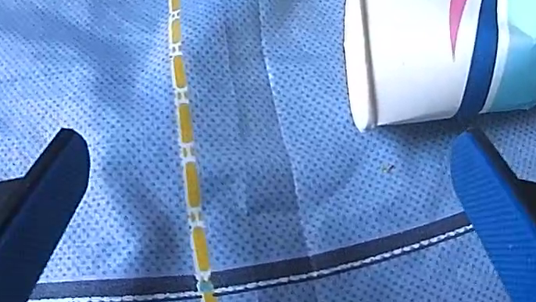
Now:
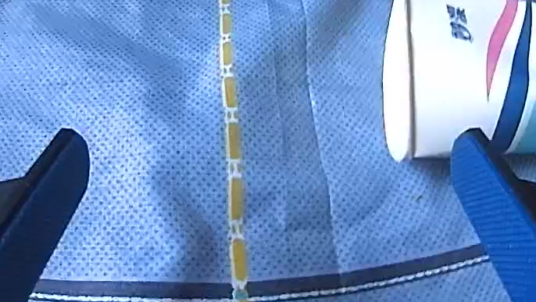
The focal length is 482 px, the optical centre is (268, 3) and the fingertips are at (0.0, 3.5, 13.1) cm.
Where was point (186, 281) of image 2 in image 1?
[146, 276]
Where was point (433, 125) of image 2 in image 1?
[395, 89]
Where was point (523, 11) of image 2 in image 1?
out of view
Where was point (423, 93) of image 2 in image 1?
[381, 55]
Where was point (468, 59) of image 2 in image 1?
[429, 15]
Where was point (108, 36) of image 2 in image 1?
[55, 26]
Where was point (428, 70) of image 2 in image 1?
[385, 30]
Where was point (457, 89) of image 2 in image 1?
[419, 48]
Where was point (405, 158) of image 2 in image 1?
[368, 127]
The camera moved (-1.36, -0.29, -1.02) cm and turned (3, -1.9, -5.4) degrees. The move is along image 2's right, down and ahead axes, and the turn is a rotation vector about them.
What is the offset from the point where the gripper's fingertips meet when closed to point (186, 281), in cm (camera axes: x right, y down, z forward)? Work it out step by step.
In image 1: (146, 276)
Lens distortion: too large to triangulate
Depth by eye ≈ 12.6 cm
Right of the camera ≈ -2.5 cm
Down from the camera ≈ 8.3 cm
Offset = (right, down, depth) − fingertips = (-2.5, 8.3, 12.6) − (0.0, 3.5, 13.1) = (-2.5, 4.8, -0.5) cm
Between the fingers? no
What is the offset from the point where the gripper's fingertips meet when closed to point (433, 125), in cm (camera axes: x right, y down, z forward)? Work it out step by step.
In image 1: (395, 89)
Lens distortion: too large to triangulate
Depth by eye ≈ 14.7 cm
Right of the camera ≈ 5.4 cm
Down from the camera ≈ 4.0 cm
Offset = (right, down, depth) − fingertips = (5.4, 4.0, 14.7) − (0.0, 3.5, 13.1) = (5.4, 0.5, 1.6) cm
Between the fingers? no
